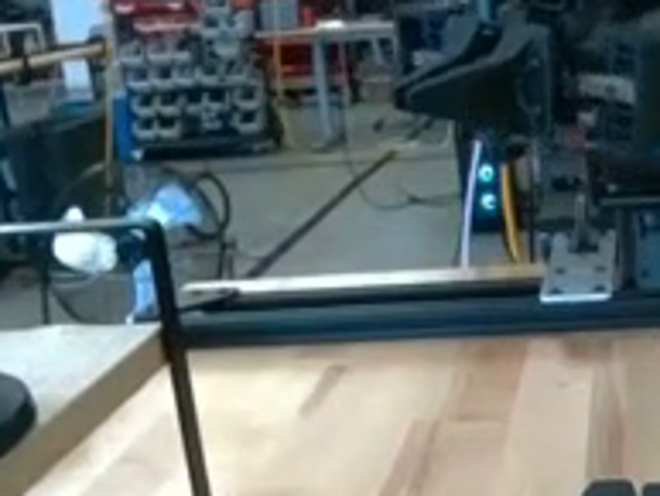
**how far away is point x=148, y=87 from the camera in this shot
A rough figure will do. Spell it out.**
three hundred seventy-four centimetres

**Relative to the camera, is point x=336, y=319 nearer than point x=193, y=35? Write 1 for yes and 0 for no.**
1

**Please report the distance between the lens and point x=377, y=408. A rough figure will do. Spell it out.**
fifty-one centimetres

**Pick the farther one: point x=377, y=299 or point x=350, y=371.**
point x=377, y=299

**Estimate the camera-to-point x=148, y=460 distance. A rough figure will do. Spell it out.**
fifty centimetres

